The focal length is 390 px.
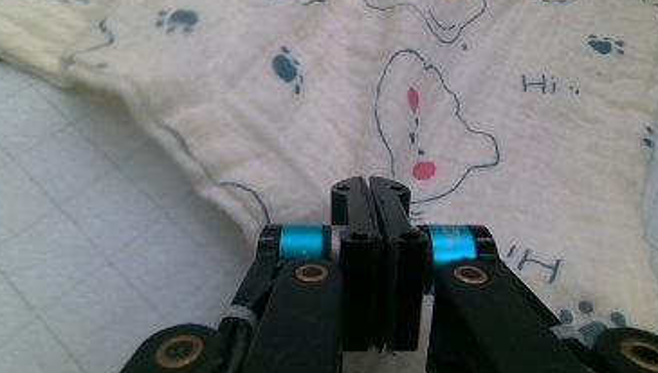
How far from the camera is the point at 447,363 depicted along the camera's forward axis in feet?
0.227

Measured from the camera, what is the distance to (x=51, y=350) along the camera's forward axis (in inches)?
3.80

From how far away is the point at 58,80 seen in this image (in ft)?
0.455

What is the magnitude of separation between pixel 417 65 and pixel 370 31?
0.024 meters

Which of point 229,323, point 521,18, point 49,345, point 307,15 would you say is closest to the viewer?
point 229,323

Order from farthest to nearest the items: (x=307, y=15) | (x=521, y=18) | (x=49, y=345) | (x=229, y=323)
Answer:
(x=521, y=18)
(x=307, y=15)
(x=49, y=345)
(x=229, y=323)

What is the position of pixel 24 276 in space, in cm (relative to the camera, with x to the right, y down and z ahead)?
(-8.3, 2.4, 10.5)

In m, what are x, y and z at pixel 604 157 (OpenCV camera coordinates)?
(0.096, -0.010, 0.136)

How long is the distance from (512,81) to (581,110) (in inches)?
1.04

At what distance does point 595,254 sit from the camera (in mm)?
120

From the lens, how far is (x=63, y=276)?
106mm

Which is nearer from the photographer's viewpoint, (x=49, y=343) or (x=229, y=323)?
(x=229, y=323)

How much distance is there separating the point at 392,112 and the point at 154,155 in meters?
0.077

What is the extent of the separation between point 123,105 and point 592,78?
0.179 meters

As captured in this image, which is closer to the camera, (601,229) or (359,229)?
(359,229)

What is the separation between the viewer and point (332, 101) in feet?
0.419

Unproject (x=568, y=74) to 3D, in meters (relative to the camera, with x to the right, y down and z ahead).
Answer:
(0.095, -0.045, 0.156)

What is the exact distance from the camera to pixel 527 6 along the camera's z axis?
18.6 cm

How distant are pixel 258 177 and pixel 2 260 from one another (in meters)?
0.075

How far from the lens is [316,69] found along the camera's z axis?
135 mm

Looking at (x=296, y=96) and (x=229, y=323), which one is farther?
(x=296, y=96)

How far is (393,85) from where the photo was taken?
134 millimetres

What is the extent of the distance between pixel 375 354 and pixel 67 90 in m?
0.136
